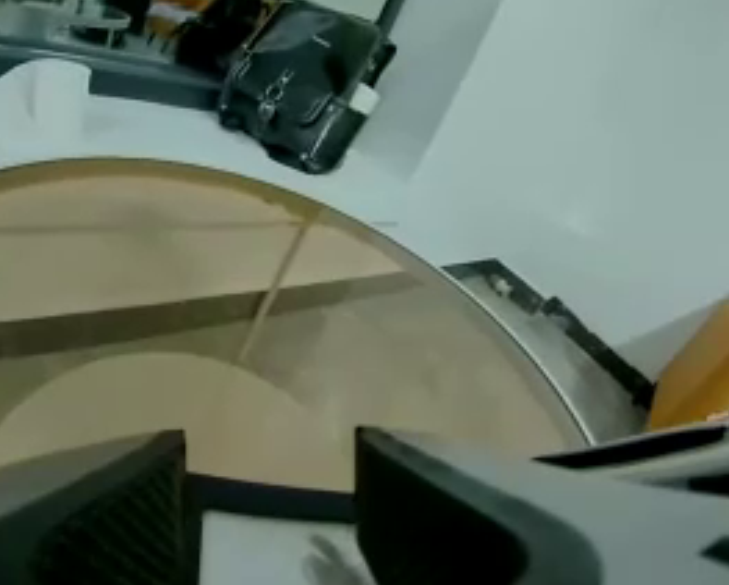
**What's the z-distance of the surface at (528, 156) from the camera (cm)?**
Approximately 131.6 cm.

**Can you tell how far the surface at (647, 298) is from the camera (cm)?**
Approximately 158.6 cm.

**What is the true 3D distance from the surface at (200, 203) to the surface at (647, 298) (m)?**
Approximately 1.743 m.

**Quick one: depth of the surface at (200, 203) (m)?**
Approximately 0.441 m.

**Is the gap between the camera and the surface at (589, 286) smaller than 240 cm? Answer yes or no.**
Yes.

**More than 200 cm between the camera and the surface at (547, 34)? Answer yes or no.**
No.

